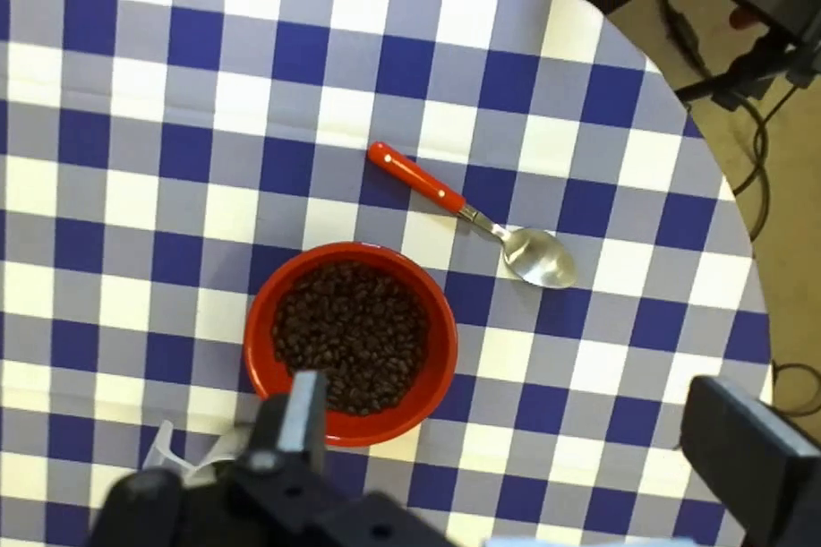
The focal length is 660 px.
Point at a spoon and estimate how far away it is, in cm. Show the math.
Location: (539, 258)
Edge pixels: (367, 155), (575, 280)
Size in pixels = √((575 − 367)² + (280 − 155)²) = 243 px
Actual size ≈ 19.3 cm
Depth = focal length × actual size ÷ size in pixels = 660 × 19.3 ÷ 243 = 52.4 cm
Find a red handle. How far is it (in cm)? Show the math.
Location: (383, 155)
Edge pixels: (369, 146), (460, 207)
Size in pixels = √((460 − 369)² + (207 − 146)²) = 110 px
Actual size ≈ 8.5 cm
Depth = focal length × actual size ÷ size in pixels = 660 × 8.5 ÷ 110 = 51.0 cm
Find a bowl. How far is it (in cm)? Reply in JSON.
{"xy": [352, 431], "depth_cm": 52.3}
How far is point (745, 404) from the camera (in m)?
0.14
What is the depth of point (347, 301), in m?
0.53
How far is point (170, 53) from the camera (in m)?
0.51
